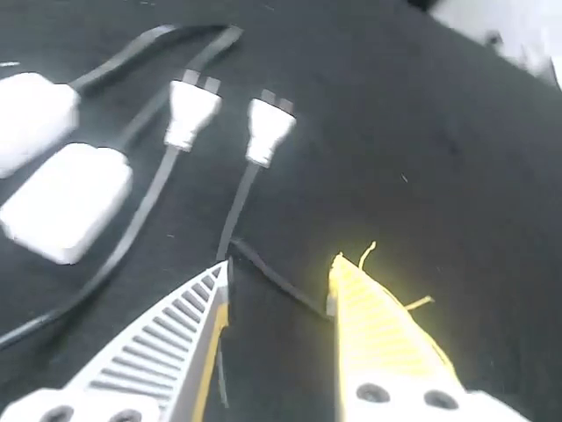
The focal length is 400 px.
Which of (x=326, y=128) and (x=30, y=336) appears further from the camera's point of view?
(x=326, y=128)

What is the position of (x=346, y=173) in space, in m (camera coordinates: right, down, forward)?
(0.048, -0.021, 0.253)

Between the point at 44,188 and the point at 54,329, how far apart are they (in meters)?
0.06

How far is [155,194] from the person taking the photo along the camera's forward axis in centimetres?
20.1

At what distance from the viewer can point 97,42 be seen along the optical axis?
235 millimetres

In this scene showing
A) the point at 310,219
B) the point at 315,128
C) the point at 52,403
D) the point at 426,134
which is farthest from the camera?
the point at 426,134

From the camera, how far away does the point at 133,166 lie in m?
0.20

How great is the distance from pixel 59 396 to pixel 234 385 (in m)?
0.12

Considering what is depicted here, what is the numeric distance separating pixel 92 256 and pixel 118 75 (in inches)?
4.25

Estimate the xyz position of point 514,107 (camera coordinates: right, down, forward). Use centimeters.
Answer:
(21.4, -8.7, 35.4)

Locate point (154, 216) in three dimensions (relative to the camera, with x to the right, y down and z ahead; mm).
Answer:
(-57, 5, 198)

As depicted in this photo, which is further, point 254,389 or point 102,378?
point 254,389

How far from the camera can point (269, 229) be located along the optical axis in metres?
0.22

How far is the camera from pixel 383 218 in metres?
0.25

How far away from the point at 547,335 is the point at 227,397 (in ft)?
0.67

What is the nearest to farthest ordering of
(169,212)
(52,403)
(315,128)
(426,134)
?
(52,403), (169,212), (315,128), (426,134)

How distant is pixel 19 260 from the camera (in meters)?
0.17

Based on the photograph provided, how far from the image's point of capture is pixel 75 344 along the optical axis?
163mm

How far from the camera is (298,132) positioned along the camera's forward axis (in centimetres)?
25.6

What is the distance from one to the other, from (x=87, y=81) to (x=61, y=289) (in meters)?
0.11

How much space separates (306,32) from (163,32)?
0.361 ft

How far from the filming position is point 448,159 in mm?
292

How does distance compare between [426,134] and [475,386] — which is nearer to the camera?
[475,386]
